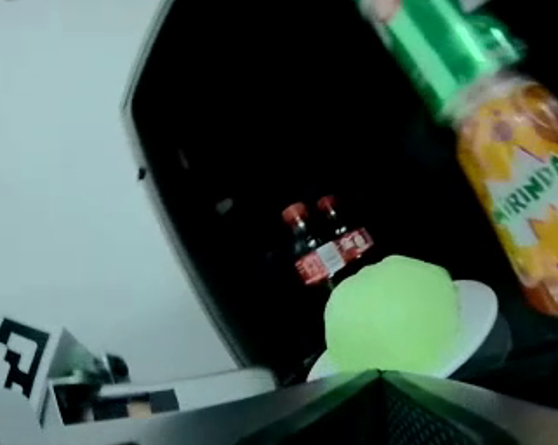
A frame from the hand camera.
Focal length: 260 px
Where in the image do you see a green can, and how far from the camera (in millimeters)?
Answer: (426, 25), 106 mm
How far is the point at (515, 181) from the point at (543, 230) (millimeters)? Leave out the unit.
Answer: 28
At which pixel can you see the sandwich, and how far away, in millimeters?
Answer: Not in this picture
